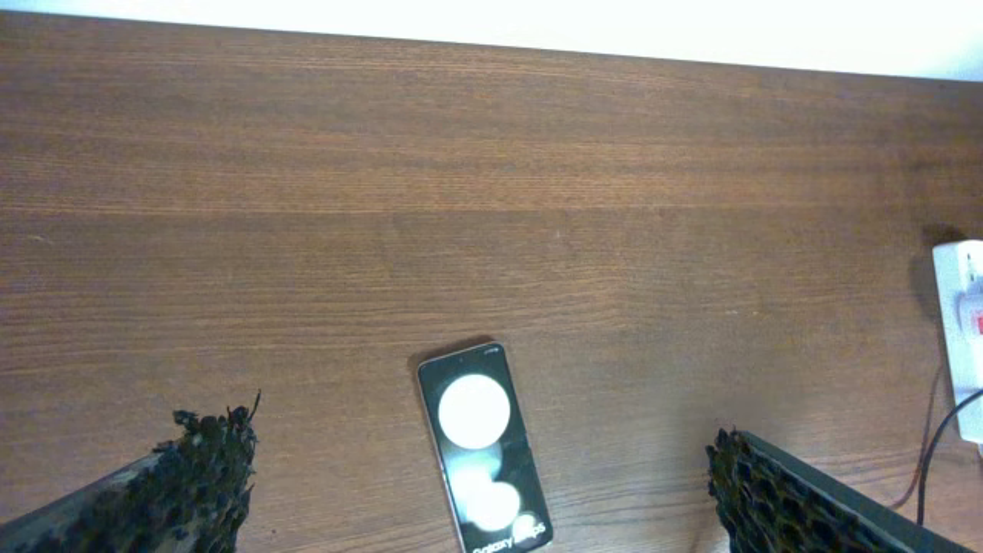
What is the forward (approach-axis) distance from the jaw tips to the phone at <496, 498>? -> about 200mm
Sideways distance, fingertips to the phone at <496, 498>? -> 4mm to the right
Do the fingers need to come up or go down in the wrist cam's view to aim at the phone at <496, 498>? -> down
